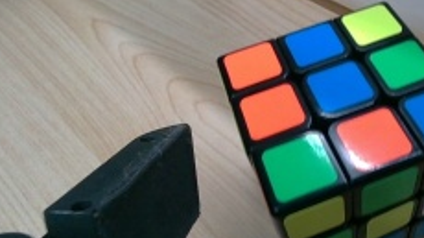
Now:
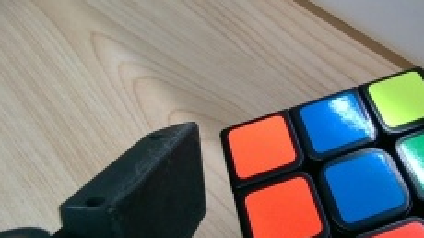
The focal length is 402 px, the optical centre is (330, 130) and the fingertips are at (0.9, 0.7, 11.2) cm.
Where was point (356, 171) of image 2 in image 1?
[334, 77]
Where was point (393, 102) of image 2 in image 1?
[363, 27]
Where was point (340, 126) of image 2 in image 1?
[319, 47]
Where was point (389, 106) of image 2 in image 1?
[360, 30]
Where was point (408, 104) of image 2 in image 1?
[375, 28]
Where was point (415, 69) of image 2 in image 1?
[381, 3]
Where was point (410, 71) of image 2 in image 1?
[377, 4]
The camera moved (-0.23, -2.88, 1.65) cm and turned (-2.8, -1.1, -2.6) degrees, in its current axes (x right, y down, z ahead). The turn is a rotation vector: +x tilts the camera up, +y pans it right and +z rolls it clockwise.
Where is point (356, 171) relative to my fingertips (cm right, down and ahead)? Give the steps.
Same point in image 1: (334, 77)
Lens distortion: small
Corrected for the turn = (334, 77) rotated by (2.8, 1.1, 2.6) degrees = (345, 57)
Parallax in y = 57 − 171 = -114 px
Pixels from centre = 57 − 130 = -73 px
Depth = (focal length × move down − pixels from centre × move ahead) / parallax = (402 × (-2.88) − (-73) × 1.65) / (-114) = (-1157.76 − (-120.45)) / (-114) = -1037.31 / (-114) = 9.1 cm
Right of the camera = (x − centre x) × depth / focal length = (356 − 330) × 9.1 / 402 = 0.6 cm
Down from the camera = (y − centre y) × depth / focal length = (171 − 130) × 9.1 / 402 = 0.9 cm
Offset = (right, down, depth) − fingertips = (0.6, 0.9, 9.1) − (0.9, 0.7, 11.2) = (-0.3, 0.2, -2.1) cm
Is that point where the fingertips would close? yes
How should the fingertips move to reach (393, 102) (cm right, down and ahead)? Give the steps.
Same point in image 1: (363, 27)
Lens distortion: small
Corrected for the turn = (363, 27) rotated by (2.8, 1.1, 2.6) degrees = (376, 7)
Parallax in y = 7 − 102 = -95 px
Pixels from centre = 7 − 130 = -123 px
Depth = (focal length × move down − pixels from centre × move ahead) / parallax = (402 × (-2.88) − (-123) × 1.65) / (-95) = (-1157.76 − (-202.95)) / (-95) = -954.81 / (-95) = 10.1 cm
Right of the camera = (x − centre x) × depth / focal length = (393 − 330) × 10.1 / 402 = 1.6 cm
Down from the camera = (y − centre y) × depth / focal length = (102 − 130) × 10.1 / 402 = -0.7 cm
Offset = (right, down, depth) − fingertips = (1.6, -0.7, 10.1) − (0.9, 0.7, 11.2) = (0.7, -1.4, -1.1) cm
Is that point where the fingertips would close? maybe
